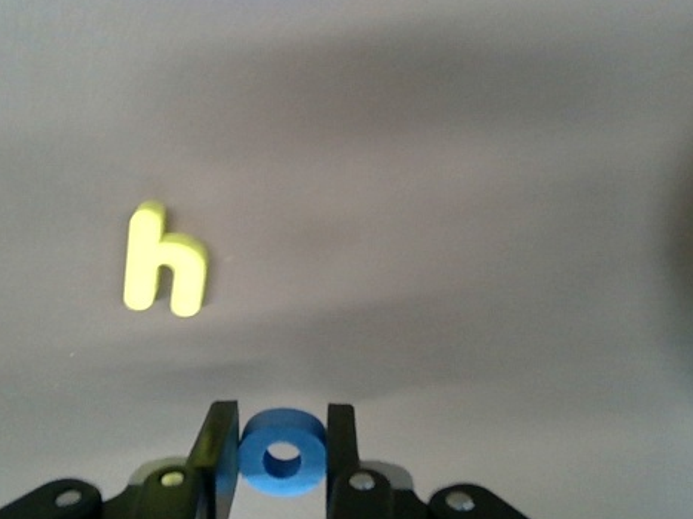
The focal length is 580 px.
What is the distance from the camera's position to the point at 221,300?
0.608 ft

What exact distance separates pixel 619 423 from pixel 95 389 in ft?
0.633

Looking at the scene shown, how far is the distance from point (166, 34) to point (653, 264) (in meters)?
0.169

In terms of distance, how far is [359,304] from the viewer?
0.627 ft

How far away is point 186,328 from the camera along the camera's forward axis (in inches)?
7.42

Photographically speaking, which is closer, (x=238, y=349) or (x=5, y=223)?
(x=5, y=223)

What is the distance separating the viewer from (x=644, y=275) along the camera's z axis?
0.643 feet

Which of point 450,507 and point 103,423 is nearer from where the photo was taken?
point 450,507

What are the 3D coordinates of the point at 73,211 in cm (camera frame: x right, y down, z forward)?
(-8.2, -1.4, 16.7)

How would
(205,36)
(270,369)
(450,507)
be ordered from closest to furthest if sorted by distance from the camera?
(450,507) < (205,36) < (270,369)

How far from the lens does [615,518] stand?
24.8cm

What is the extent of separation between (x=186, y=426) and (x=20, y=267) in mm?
79

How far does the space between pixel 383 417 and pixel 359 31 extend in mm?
134

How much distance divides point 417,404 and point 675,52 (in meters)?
0.139

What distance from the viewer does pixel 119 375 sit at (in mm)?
194

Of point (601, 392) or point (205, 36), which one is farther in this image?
point (601, 392)

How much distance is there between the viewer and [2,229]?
167 millimetres

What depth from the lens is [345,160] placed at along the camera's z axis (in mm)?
169

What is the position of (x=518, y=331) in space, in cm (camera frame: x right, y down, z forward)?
(5.9, 2.5, 20.2)

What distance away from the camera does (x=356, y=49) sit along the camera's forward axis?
0.156 m

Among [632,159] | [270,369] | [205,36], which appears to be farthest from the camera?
[270,369]

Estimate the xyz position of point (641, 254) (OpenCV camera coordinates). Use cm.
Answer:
(9.7, -0.2, 19.3)

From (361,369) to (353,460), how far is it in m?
0.073
